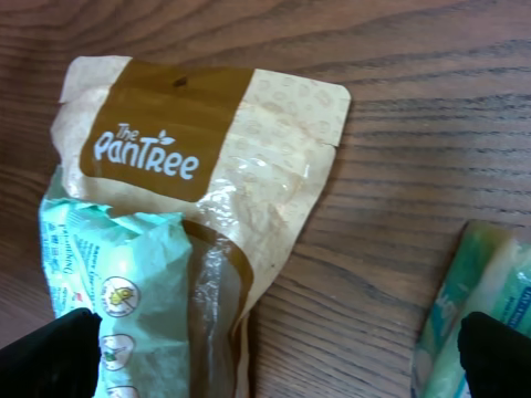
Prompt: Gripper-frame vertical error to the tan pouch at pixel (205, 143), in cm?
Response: up: 3.0 centimeters

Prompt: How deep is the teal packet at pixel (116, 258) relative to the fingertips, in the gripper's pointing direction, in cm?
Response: 1.9 centimeters

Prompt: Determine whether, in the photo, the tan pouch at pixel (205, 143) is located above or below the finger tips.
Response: above

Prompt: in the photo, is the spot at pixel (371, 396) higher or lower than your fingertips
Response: lower

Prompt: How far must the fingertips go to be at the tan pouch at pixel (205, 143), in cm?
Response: 8.4 centimeters

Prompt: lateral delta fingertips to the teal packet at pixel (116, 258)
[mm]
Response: left: 53 millimeters

